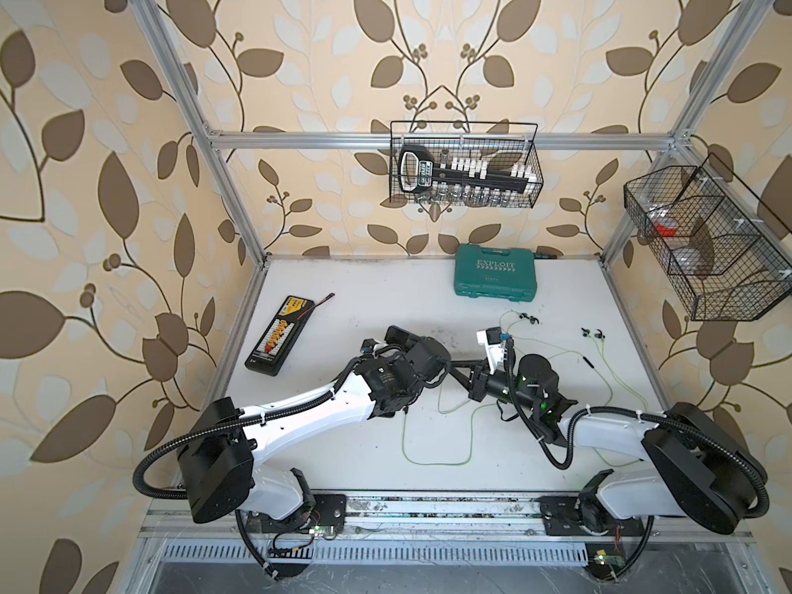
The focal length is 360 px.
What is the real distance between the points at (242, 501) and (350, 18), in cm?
89.0
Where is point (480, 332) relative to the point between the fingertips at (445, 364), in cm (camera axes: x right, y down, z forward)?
6.6, -7.6, -5.7
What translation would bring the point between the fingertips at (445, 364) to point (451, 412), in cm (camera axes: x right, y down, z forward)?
2.2, 13.5, 9.2
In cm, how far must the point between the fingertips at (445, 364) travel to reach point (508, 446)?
25.1
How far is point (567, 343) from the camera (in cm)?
102.5
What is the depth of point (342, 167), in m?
1.01
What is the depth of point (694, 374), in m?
0.90
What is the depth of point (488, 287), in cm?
109.4
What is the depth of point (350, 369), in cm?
54.8
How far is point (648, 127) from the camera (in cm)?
92.6
